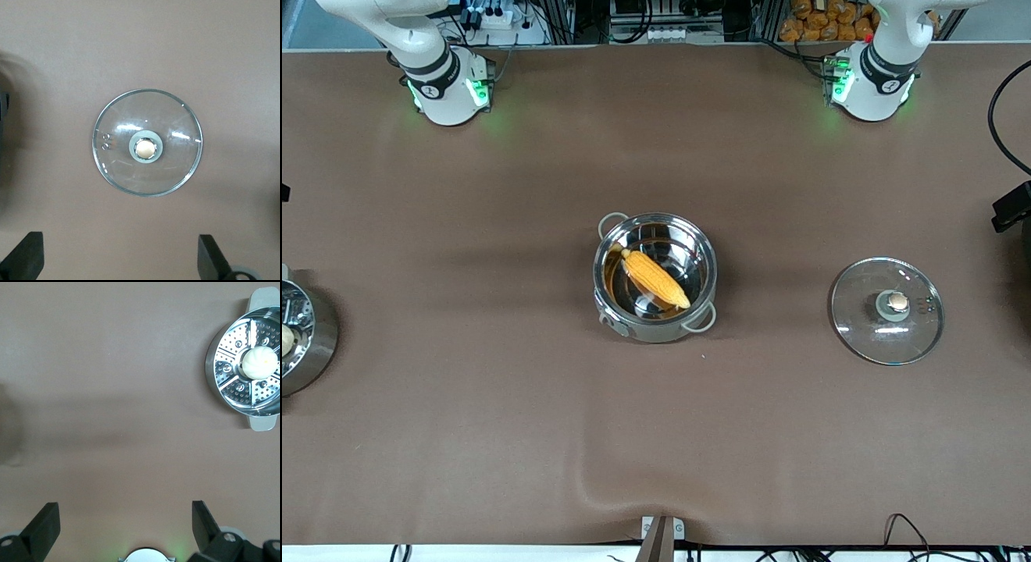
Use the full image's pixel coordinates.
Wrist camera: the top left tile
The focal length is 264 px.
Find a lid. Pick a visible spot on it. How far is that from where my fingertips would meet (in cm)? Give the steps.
Where the fingertips would meet: at (121, 248), depth ≈ 16.4 cm
Lid: at (148, 143), depth ≈ 52.9 cm
Forward = object depth - fingertip depth = 52.9 - 16.4 = 36.5 cm
Right of the fingertips ≈ 3.3 cm
Down from the fingertips ≈ -7.4 cm
Distance = sqrt(forward^2 + right^2 + down^2) = sqrt(36.5^2 + 3.3^2 + (-7.4)^2) = 37.4 cm
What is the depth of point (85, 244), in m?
0.632
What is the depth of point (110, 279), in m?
0.645
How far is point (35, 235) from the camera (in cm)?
14.8
